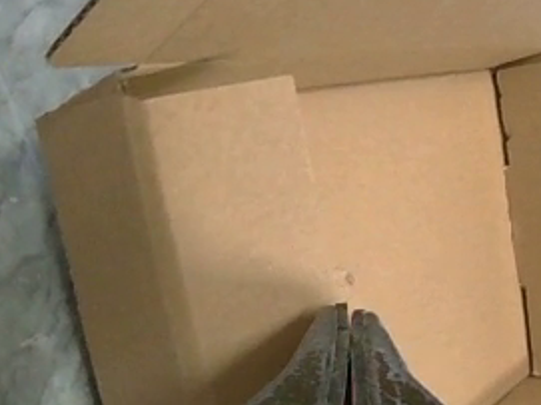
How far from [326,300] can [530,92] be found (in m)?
0.159

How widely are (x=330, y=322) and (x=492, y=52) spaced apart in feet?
0.466

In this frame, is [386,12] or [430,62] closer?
[386,12]

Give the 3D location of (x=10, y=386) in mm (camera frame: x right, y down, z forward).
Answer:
(-52, 38, 164)

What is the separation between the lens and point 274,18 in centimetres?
14.4

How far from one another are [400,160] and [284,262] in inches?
3.81

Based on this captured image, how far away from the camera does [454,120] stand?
0.255 meters

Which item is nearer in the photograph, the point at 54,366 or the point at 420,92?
the point at 54,366

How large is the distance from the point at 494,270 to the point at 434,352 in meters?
0.047

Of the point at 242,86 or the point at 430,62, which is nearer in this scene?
the point at 242,86

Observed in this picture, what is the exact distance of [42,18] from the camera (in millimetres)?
194

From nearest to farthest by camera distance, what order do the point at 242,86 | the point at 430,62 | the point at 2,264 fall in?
the point at 242,86 → the point at 2,264 → the point at 430,62

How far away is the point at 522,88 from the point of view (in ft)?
0.900

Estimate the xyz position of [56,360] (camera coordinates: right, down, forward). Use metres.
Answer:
(-0.046, 0.034, 0.174)

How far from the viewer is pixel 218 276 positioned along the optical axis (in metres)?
0.144

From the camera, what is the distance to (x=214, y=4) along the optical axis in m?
0.129

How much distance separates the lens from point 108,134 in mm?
142

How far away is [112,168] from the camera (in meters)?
0.143

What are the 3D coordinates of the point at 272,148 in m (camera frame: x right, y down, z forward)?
(0.001, -0.010, 0.148)

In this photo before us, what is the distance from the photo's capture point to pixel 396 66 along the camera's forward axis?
21.5 centimetres

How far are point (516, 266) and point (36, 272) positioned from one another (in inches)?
7.04

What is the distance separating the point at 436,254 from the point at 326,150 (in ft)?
0.200

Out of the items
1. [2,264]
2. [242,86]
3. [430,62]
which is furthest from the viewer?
[430,62]
